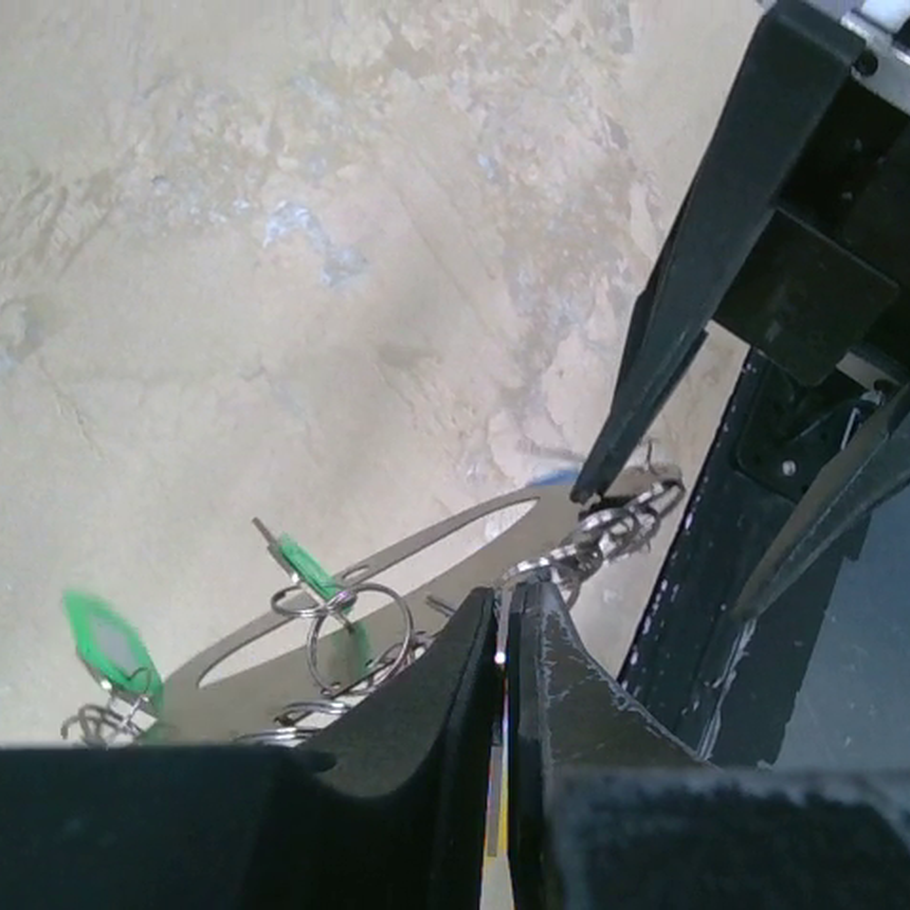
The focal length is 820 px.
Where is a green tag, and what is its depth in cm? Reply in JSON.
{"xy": [109, 643], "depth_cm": 38.1}
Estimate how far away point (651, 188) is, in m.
0.54
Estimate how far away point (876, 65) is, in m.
0.17
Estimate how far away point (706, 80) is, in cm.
57.1
